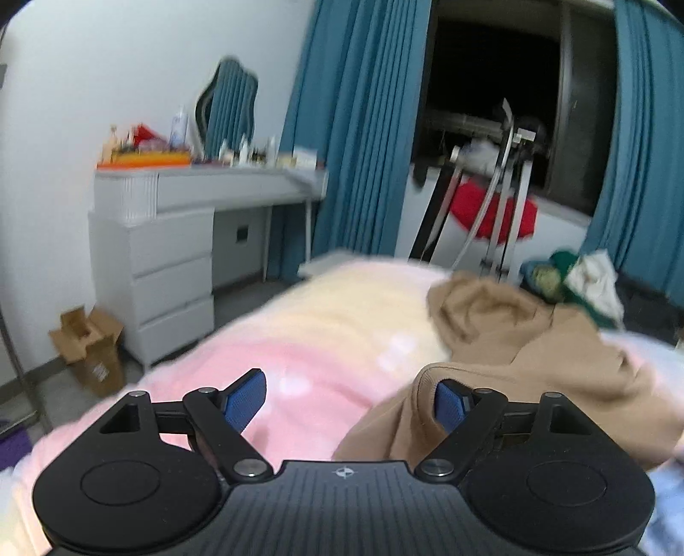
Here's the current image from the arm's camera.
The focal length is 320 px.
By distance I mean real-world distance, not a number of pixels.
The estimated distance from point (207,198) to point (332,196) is 40 in.
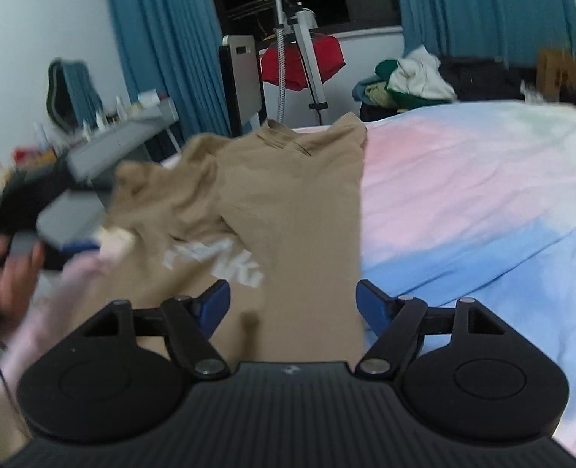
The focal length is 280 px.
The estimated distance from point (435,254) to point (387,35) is 60 in.
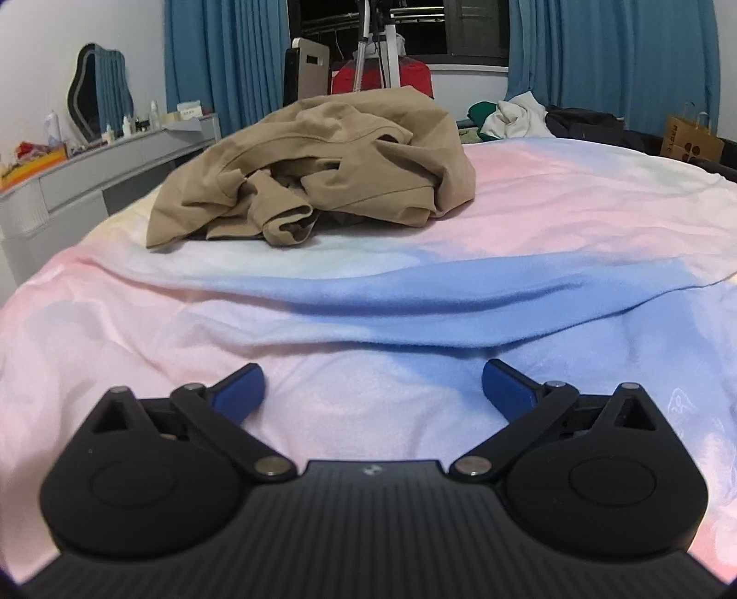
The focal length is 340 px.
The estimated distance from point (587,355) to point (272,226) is 7 in.
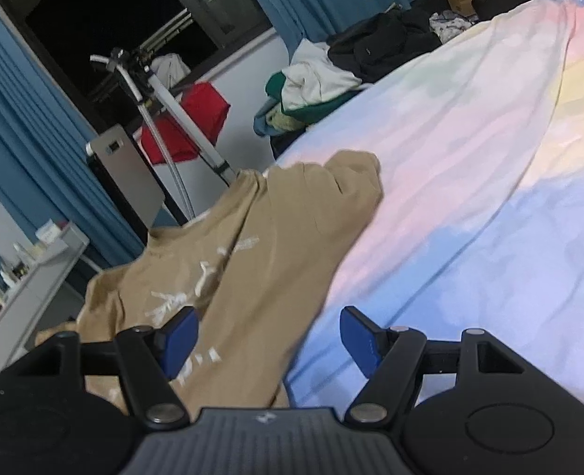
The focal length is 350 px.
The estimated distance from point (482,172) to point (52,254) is 71 in.
